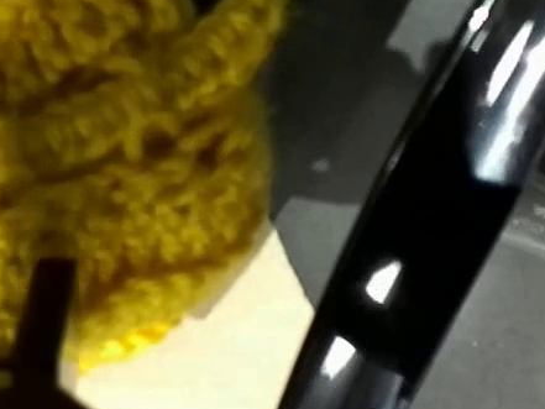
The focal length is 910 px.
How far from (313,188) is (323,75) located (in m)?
0.028

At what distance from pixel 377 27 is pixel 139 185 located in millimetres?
69

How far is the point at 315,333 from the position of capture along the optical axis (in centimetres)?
15.5

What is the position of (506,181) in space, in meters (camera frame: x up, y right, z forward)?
(0.004, 0.035, 0.145)

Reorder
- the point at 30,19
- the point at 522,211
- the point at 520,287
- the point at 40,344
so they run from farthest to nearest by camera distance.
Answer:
1. the point at 520,287
2. the point at 522,211
3. the point at 30,19
4. the point at 40,344

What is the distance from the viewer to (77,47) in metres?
0.154

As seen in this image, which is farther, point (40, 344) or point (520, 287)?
point (520, 287)

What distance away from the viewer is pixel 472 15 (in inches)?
5.50

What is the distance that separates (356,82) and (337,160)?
19 mm

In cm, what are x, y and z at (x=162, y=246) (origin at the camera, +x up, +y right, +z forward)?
(-0.8, -2.1, 17.0)

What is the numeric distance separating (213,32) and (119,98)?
21 millimetres

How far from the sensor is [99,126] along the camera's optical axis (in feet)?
0.511

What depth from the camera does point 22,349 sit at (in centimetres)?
12.2

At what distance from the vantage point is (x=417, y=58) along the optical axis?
0.202m

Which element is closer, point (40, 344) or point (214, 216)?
point (40, 344)

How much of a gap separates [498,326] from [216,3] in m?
0.116

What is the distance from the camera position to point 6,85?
0.153 metres

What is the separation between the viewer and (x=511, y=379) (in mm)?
245

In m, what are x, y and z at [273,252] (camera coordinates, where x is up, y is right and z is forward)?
(-0.012, 0.000, 0.225)

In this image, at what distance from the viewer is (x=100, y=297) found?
167 mm

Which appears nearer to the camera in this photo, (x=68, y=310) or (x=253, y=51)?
(x=68, y=310)

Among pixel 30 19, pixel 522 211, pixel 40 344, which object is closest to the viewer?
pixel 40 344

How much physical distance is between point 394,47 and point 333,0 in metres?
0.017
